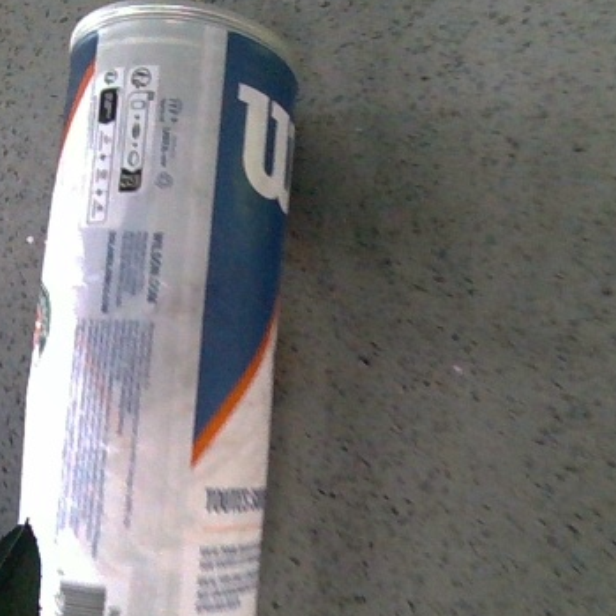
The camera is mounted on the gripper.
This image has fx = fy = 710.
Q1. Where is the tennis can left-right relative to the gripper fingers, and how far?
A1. Seen from the wrist camera, the tennis can is offset from the fingertips by 3.5 cm left.

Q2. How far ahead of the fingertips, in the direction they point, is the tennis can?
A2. In the gripper's forward direction, the gap from the tips to the tennis can measures 8.5 cm.

